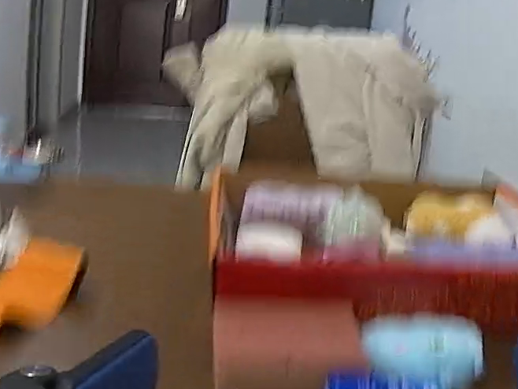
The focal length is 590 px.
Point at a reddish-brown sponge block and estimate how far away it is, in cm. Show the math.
Location: (272, 347)
Edge pixels: (213, 348), (361, 348)
Apparent span = 361 - 213 = 148 px
Real span ~ 9.7 cm
Distance from the camera = focal length * real span / apparent span = 590 * 9.7 / 148 = 38.7 cm
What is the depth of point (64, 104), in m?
4.19
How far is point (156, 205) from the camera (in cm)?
67.4
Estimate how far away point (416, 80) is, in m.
1.28
